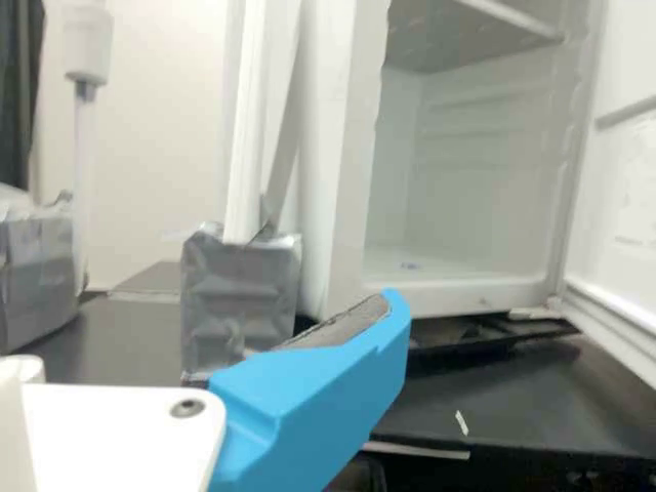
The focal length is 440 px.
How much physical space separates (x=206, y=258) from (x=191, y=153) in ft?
3.07

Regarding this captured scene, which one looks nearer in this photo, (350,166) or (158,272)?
(350,166)

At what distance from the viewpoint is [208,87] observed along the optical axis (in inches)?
46.74

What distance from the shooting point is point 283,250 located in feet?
1.19

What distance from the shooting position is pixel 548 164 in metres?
0.53

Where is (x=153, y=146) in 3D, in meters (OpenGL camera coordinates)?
(-0.477, 0.267, -1.199)

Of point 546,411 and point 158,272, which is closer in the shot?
point 546,411

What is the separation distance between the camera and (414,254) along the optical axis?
63.9 centimetres

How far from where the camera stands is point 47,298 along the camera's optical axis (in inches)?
16.58

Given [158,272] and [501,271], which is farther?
[158,272]

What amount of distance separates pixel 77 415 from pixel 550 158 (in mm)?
565

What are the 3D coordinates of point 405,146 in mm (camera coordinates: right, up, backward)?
(119, 163, -727)

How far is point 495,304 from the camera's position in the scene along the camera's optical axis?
49.6 centimetres

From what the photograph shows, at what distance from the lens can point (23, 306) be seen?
392mm

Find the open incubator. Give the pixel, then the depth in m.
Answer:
(349,204), 0.378 m

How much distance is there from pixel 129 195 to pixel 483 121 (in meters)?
0.95

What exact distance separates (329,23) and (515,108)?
0.31m

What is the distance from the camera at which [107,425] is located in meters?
0.06
